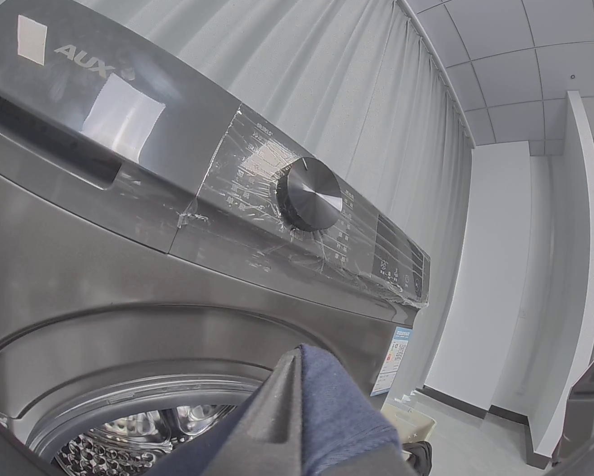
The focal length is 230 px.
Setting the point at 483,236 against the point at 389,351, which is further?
the point at 483,236

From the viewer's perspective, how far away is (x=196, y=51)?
0.556m

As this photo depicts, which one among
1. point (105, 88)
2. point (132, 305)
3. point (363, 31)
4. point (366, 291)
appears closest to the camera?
point (105, 88)

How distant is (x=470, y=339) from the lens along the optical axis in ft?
5.906

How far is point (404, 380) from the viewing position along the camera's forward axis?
1647 millimetres

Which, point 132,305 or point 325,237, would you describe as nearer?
point 132,305

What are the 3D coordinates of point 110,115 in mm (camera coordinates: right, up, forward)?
(-106, 68, 101)

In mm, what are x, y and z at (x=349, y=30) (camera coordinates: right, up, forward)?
(270, 1081, 935)

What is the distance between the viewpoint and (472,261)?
2.024m

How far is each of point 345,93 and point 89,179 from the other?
106.5 cm

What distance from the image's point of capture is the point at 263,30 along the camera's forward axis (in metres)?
0.682

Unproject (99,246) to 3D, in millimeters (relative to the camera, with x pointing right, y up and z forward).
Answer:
(-116, -6, 113)

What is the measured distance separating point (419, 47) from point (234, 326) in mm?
2279

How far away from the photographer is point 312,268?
0.674 ft

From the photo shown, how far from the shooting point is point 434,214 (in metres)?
1.547

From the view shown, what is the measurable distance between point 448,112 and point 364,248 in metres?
2.375

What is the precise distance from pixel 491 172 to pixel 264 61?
9.053ft

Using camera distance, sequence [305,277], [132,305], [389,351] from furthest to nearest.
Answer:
[389,351], [305,277], [132,305]

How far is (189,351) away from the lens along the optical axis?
0.160 meters

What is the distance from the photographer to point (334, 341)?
0.238 metres

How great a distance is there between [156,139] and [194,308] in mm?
117

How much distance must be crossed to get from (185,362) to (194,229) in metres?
0.105

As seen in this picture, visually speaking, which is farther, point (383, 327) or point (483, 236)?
point (483, 236)
